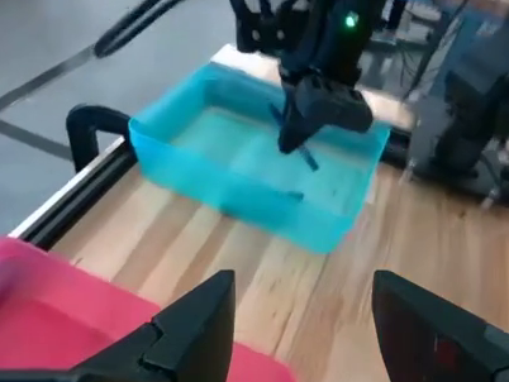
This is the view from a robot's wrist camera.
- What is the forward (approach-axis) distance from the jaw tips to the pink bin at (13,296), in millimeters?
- 204mm
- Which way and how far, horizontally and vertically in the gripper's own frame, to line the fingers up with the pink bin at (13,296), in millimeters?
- 231mm left; 123mm down
